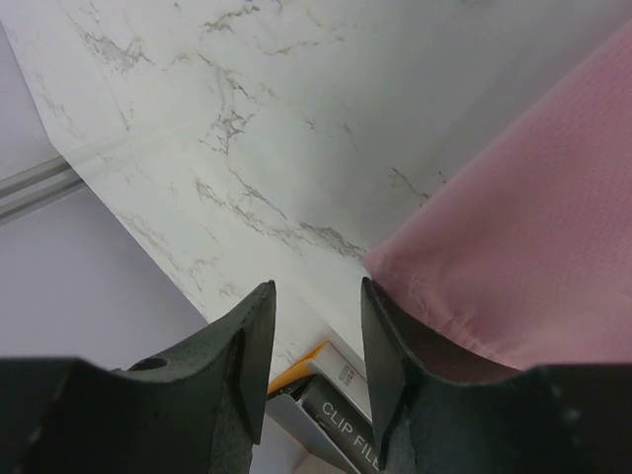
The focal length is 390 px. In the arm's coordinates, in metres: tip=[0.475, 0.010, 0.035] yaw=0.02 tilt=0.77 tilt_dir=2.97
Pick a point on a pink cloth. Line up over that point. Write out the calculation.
Pink cloth: at (512, 264)
Where the gripper would land: (347, 262)
Offset right in the picture: about 0.057 m
Offset up in the picture: about 0.037 m
Picture right, in the arm's axes = (cos(yaw), sin(yaw)) = (cos(0.02), sin(0.02)) = (1.000, 0.020)
Picture up, in the arm's axes = (-sin(yaw), cos(yaw)) = (-0.020, 1.000)
Move = offset right * picture right + offset up * picture up = 0.057 * (1.000, 0.020) + 0.037 * (-0.020, 1.000) = (0.056, 0.038) m
New position = tip + move = (0.475, 0.010) + (0.056, 0.038) = (0.531, 0.048) m
Distance to move = sqrt(0.056^2 + 0.038^2) = 0.068 m
Lined up before moving (within 0.02 m)? 0.068 >= 0.02, so no
